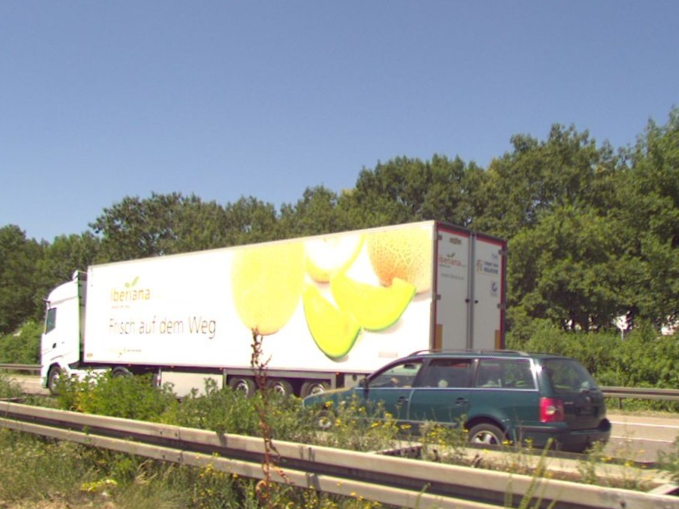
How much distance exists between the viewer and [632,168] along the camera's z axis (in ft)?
129

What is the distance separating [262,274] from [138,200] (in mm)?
53862

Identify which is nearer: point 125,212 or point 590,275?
point 590,275

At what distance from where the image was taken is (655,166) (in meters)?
36.7

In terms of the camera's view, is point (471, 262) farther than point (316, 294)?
No

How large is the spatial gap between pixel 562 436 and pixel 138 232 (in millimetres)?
62046

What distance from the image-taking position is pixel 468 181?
152 ft

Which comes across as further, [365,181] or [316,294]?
[365,181]

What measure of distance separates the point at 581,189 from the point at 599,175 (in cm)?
274

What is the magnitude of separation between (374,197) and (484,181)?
24.0 feet

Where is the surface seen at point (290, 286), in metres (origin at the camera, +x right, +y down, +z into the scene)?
(-1.10, 0.72, 17.16)

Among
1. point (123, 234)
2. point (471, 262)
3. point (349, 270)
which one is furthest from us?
point (123, 234)

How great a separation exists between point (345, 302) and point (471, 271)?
10.5ft

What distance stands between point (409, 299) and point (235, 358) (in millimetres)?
5495

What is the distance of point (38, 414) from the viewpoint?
302 inches

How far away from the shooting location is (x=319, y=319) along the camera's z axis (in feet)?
53.8

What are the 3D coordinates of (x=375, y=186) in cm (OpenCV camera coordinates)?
(231, -418, 4894)

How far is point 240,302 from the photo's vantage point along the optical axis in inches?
723

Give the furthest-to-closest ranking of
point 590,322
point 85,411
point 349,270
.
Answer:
point 349,270 → point 590,322 → point 85,411

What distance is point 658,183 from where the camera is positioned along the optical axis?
122 ft

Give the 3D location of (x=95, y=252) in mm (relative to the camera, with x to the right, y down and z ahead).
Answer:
(-23481, -104, 74042)

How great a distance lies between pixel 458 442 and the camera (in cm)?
907

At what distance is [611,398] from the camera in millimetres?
7884
